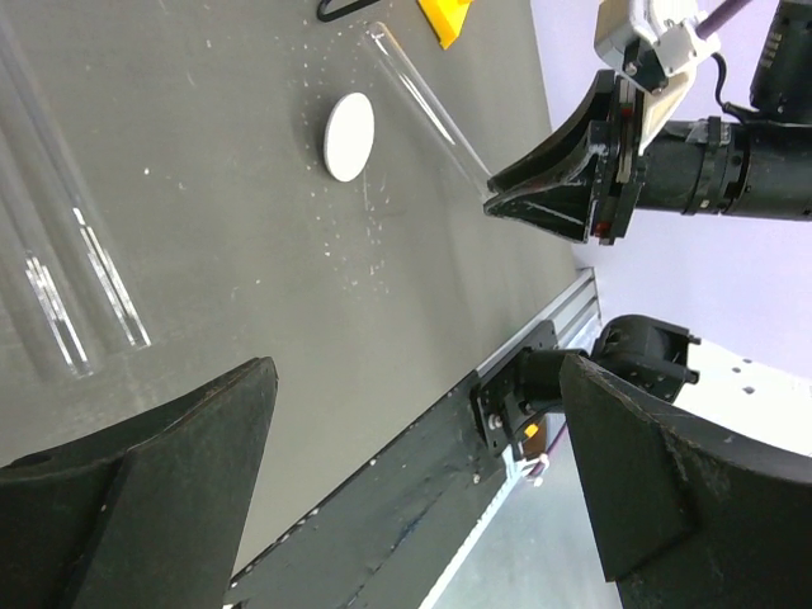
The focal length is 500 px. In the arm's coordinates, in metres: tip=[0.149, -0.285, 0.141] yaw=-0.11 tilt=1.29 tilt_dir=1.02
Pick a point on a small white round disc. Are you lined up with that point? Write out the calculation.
Small white round disc: pixel (350, 126)
Going straight down, the gripper lands at: (183, 378)
Gap right in the picture ≈ 0.080 m
Gap up in the picture ≈ 0.154 m
Picture right, in the arm's axes = (cos(yaw), sin(yaw)) = (cos(-0.11), sin(-0.11)) = (0.994, -0.110)
Picture up, in the arm's axes = (-sin(yaw), cos(yaw)) = (0.110, 0.994)
Move = gap right × picture right + gap up × picture up = 0.080 × (0.994, -0.110) + 0.154 × (0.110, 0.994) = (0.096, 0.144) m
Goal = tip + move = (0.149, -0.285) + (0.096, 0.144) = (0.245, -0.141) m
Distance to move = √(0.096² + 0.144²) = 0.173 m
Lined up (within 0.02 m)? 0.173 ≥ 0.02, so no
